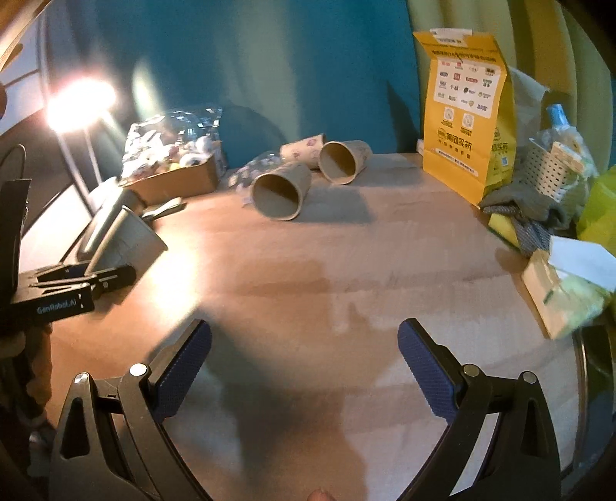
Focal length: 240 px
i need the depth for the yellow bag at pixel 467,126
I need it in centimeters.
23.8

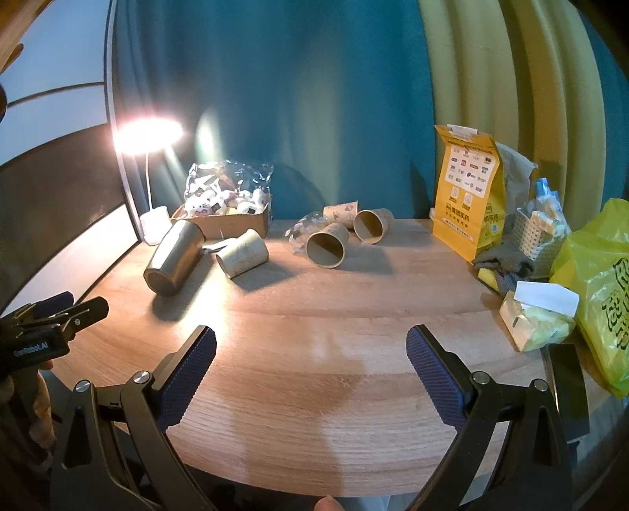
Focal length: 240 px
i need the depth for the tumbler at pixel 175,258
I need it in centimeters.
39.1

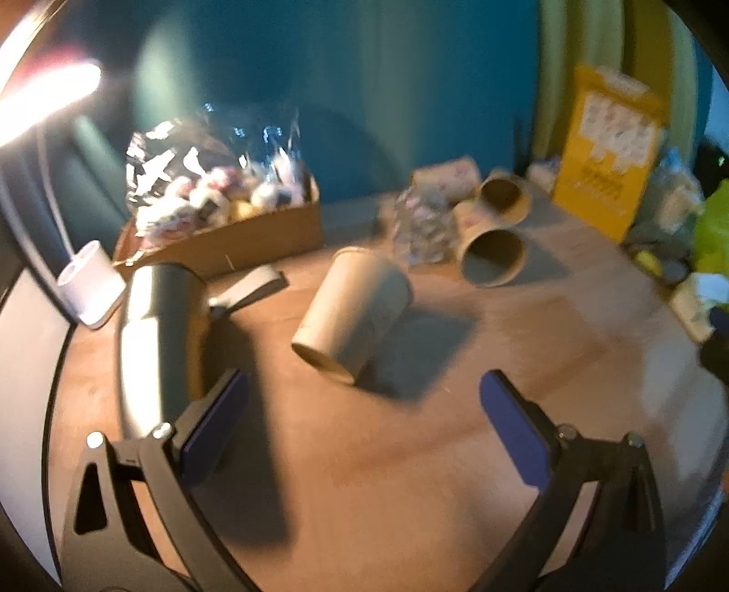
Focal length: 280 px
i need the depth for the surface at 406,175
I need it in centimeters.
41.1

